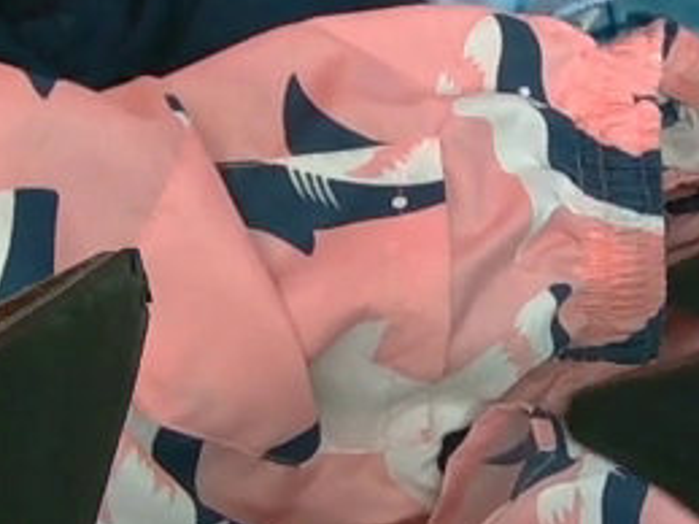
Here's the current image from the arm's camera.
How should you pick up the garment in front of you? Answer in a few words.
Pinch a fabric fold gently.
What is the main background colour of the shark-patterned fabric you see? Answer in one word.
Pink
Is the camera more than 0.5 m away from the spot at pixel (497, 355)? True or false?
False.
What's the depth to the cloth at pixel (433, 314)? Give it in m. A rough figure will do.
0.28 m.
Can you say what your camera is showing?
A pink garment with a navy and white shark print and a gathered elastic waistband lies crumpled between dark gripper fingers, with some blue fabric behind it.
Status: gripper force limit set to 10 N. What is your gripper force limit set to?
My gripper force limit is set to 10 N.
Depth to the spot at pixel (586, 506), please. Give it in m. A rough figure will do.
0.35 m.
